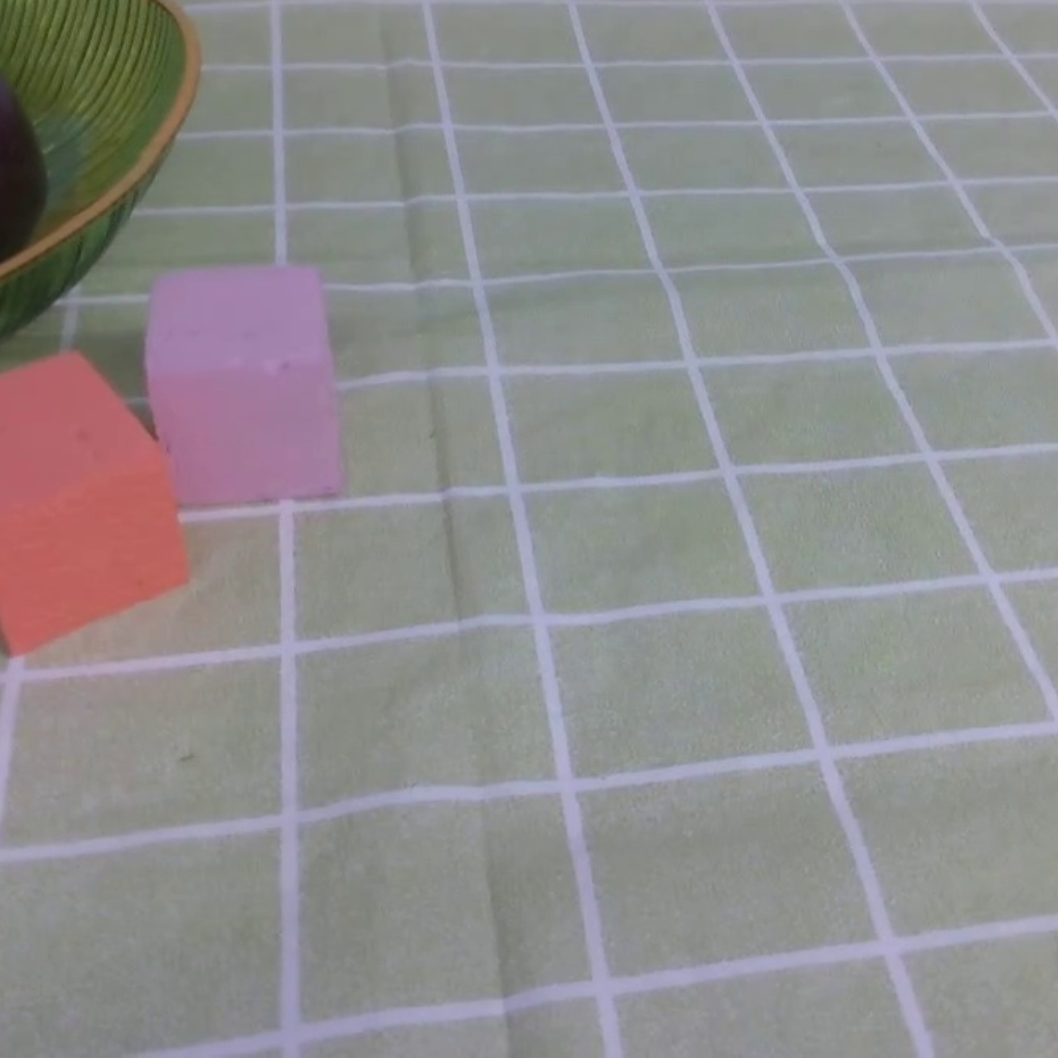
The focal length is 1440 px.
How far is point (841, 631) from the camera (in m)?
0.29
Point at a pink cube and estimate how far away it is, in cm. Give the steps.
Location: (237, 348)
Edges: (231, 268), (252, 502)
Apparent size = √((252 − 231)² + (502 − 268)²) = 235 px
True size ≈ 5.0 cm
Distance from the camera = focal length × true size ÷ apparent size = 1440 × 5.0 ÷ 235 = 30.6 cm
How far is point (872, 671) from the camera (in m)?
0.29
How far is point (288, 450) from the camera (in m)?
0.30
